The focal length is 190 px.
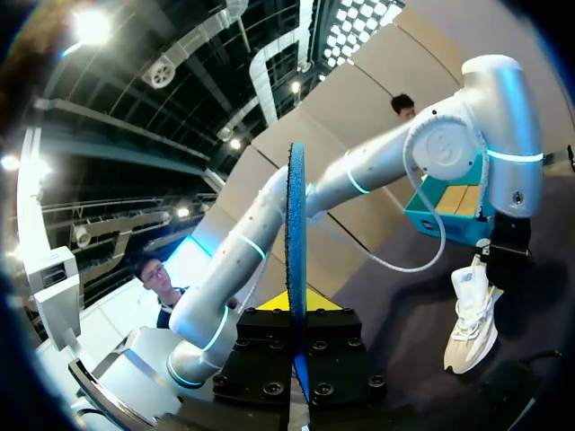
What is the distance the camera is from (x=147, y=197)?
432.7 cm

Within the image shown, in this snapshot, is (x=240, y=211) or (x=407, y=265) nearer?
(x=407, y=265)

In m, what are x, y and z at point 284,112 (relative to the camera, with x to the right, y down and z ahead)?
(-0.529, -3.586, 5.536)

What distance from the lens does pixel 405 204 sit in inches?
74.57

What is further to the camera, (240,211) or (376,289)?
(240,211)

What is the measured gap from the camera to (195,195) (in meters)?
5.99

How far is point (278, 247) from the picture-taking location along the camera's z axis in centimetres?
196.8

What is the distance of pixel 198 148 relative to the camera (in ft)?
17.13

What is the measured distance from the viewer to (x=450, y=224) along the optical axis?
0.46m

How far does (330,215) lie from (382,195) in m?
0.65

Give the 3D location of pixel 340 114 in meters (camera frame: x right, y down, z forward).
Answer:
(0.414, -1.084, 1.681)

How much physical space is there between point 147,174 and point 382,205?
5696 mm

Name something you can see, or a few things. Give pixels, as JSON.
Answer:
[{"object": "insole", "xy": [296, 224]}, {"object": "shoe", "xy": [470, 319]}]

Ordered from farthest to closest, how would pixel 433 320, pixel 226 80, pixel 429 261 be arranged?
1. pixel 226 80
2. pixel 429 261
3. pixel 433 320

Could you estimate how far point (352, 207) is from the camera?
175.9cm

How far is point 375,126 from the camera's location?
1659mm

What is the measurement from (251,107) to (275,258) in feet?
16.10

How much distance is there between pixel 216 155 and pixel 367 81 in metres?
5.61
